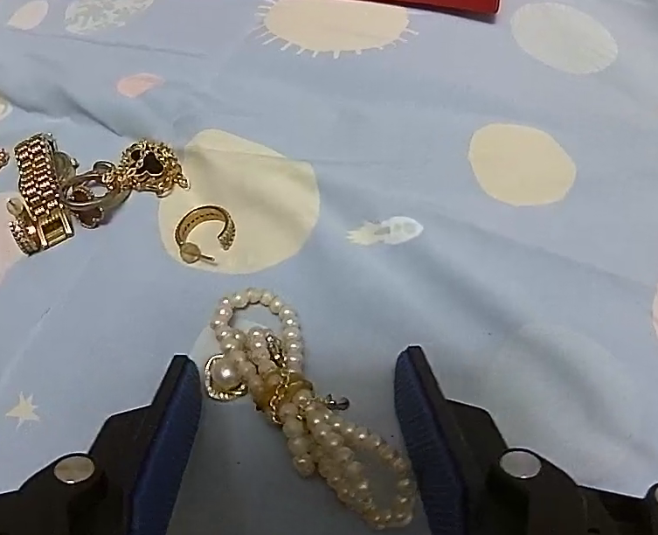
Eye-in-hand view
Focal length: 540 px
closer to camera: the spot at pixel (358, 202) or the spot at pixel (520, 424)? The spot at pixel (520, 424)
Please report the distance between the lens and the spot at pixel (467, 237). About 5.7 inches
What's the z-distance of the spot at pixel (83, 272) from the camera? About 5.9 inches
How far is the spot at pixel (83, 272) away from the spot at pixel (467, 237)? About 4.4 inches
